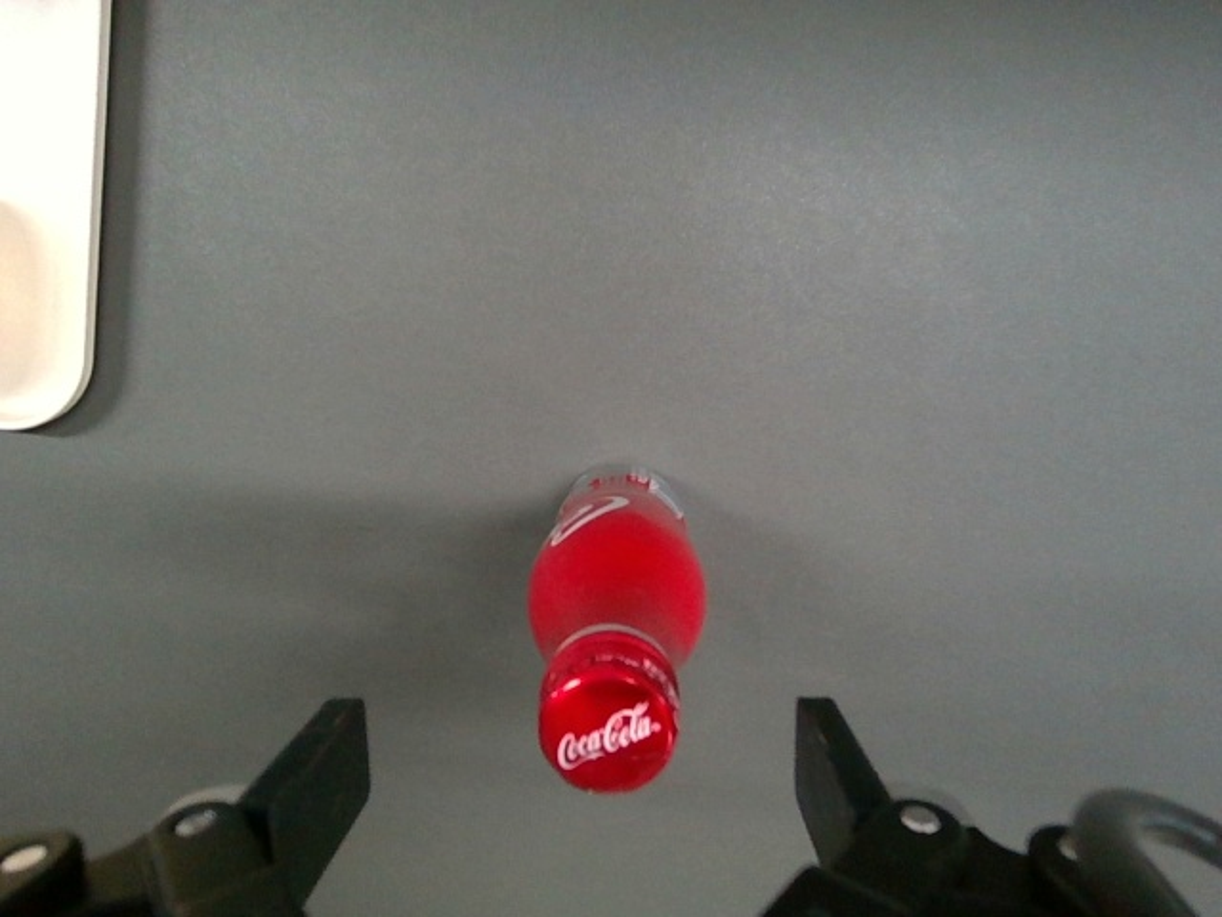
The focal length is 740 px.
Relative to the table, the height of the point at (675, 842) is 0.0 cm.
